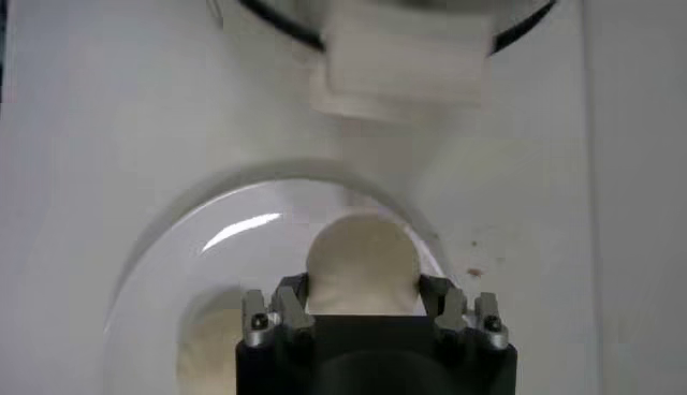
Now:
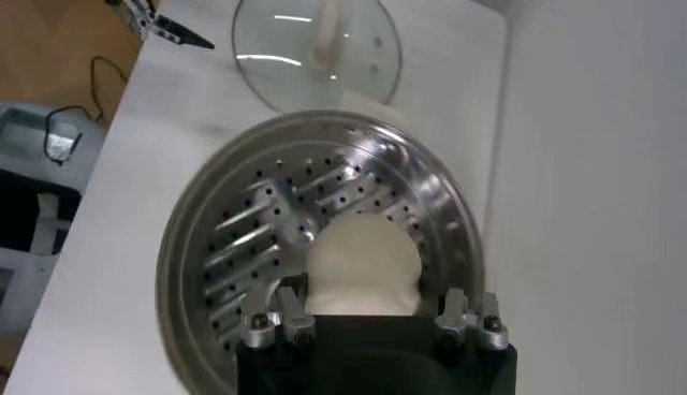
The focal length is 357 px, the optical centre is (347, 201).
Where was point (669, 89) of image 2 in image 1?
out of view
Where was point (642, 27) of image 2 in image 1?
out of view
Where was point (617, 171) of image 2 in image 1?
out of view
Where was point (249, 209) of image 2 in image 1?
out of view
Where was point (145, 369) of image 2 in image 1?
[172, 142]
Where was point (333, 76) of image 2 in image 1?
out of view
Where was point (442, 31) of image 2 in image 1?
out of view
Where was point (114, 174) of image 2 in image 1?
out of view
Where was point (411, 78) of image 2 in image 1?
out of view
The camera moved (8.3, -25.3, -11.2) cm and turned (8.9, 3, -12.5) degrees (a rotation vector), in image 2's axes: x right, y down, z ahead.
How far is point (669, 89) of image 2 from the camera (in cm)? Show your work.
Same point in image 1: out of view, so can't triangulate
Depth by eye ~ 37.6 cm
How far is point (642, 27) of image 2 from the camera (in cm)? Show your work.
Same point in image 1: out of view, so can't triangulate
Depth by eye ~ 42.5 cm
